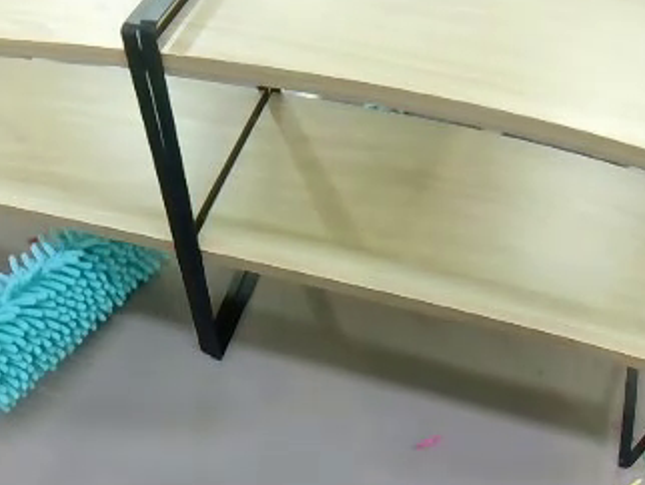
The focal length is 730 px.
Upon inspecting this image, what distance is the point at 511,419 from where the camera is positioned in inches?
24.66

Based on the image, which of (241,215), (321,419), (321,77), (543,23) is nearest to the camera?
(321,77)

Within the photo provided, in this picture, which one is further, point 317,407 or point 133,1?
point 317,407

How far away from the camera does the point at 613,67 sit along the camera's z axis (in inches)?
15.92

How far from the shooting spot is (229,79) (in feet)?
1.343

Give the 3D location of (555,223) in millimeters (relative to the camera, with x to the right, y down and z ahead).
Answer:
(188, -18, 563)

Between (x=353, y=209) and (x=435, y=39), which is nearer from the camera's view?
(x=435, y=39)

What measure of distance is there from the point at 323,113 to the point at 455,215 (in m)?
0.161

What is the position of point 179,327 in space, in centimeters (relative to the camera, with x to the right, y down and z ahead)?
(-13.9, 8.2, 68.9)

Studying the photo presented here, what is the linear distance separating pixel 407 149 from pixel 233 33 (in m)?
0.238

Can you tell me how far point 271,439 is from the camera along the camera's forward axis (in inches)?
24.20

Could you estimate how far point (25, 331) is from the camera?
585mm

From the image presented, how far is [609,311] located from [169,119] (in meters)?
0.341

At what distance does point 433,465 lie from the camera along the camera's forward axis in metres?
0.599

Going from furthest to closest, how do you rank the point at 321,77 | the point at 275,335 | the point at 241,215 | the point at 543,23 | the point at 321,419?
1. the point at 275,335
2. the point at 321,419
3. the point at 241,215
4. the point at 543,23
5. the point at 321,77

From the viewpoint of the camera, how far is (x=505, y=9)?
43.8 centimetres

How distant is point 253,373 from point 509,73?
1.246 ft

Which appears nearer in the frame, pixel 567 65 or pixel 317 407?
pixel 567 65

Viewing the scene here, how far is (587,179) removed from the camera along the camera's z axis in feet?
1.958

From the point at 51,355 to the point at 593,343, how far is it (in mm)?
456

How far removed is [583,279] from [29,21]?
0.437 meters

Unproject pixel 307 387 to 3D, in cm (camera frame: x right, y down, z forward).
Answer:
(-1.3, 13.1, 64.7)

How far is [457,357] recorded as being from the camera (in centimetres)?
66.8
